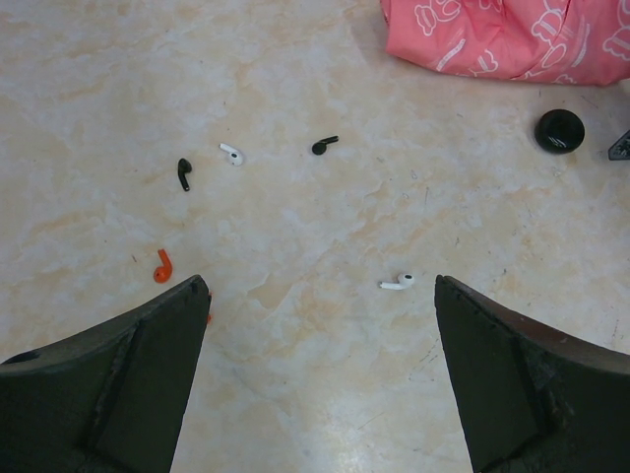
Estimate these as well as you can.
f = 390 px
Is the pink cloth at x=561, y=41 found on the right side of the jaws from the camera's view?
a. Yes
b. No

a.

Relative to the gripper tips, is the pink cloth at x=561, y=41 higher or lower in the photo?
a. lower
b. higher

b.

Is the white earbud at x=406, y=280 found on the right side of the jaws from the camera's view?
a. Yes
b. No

a.

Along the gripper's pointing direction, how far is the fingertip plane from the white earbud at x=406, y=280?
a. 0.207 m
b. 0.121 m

b.

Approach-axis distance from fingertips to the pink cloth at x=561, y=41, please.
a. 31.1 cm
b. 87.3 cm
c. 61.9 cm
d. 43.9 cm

a.

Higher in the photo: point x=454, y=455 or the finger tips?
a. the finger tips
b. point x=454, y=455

a.

